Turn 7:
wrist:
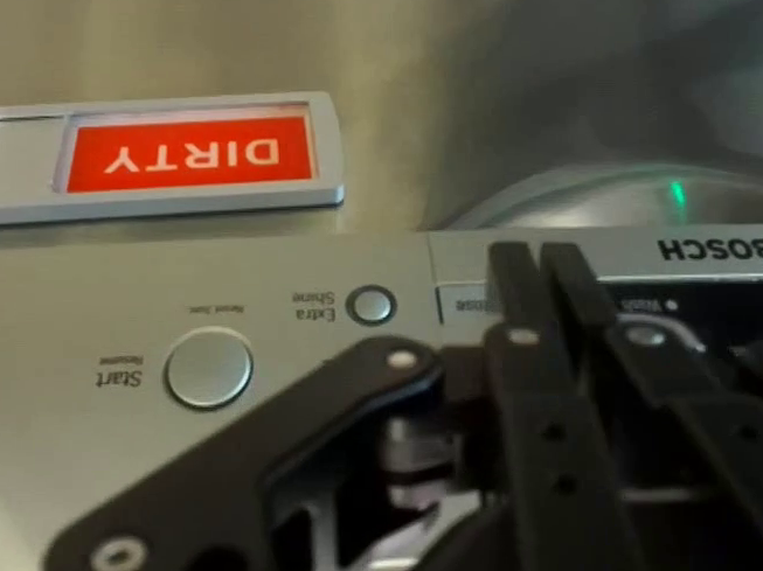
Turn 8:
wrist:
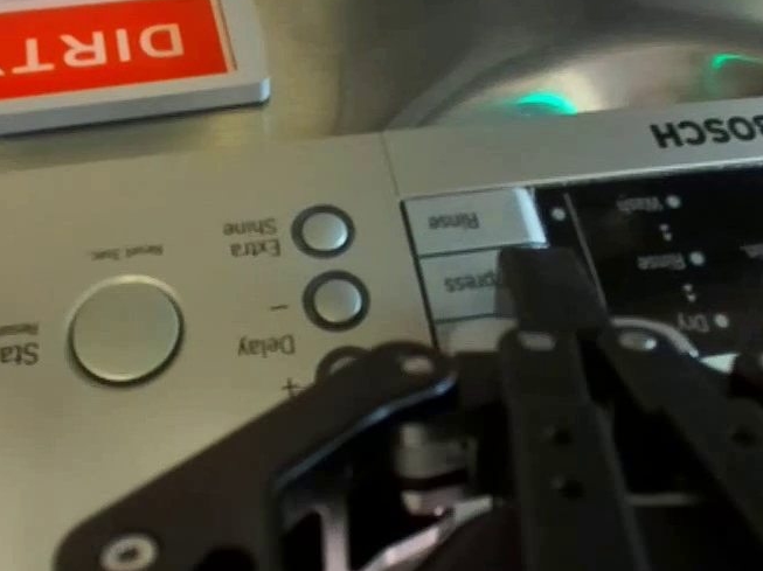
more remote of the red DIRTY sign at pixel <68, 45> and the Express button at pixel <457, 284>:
the red DIRTY sign
